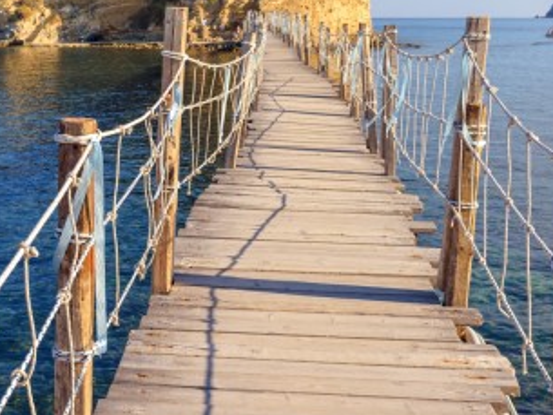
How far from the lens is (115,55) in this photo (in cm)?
5049

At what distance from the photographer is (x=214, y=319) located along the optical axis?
5645 mm

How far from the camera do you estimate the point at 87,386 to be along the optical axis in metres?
3.55

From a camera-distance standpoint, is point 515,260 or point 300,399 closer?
point 300,399

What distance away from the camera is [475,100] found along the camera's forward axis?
6296mm

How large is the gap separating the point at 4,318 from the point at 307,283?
18.5 ft

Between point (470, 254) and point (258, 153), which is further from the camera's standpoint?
point (258, 153)

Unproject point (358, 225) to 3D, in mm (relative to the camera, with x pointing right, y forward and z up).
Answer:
(840, 8194, -173)

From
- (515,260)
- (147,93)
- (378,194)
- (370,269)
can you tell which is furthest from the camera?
(147,93)

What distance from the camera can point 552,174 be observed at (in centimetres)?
2044

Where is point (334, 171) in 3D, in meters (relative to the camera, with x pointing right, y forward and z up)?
(0.78, 10.69, 0.54)

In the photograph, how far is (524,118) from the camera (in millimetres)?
31662

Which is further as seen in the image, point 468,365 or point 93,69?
point 93,69

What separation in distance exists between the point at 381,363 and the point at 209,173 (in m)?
14.4

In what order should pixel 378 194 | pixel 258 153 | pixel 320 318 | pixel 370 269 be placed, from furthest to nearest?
pixel 258 153 > pixel 378 194 > pixel 370 269 > pixel 320 318

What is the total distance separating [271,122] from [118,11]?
49.4 m

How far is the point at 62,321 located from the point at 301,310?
2.86 m

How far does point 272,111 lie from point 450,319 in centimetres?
1008

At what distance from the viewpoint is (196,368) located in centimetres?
489

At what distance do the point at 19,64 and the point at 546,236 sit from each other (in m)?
36.8

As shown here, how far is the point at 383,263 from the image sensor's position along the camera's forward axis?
23.1 ft

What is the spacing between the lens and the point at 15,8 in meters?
57.6

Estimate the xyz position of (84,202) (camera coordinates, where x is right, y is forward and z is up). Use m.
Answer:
(-0.92, 3.40, 0.02)
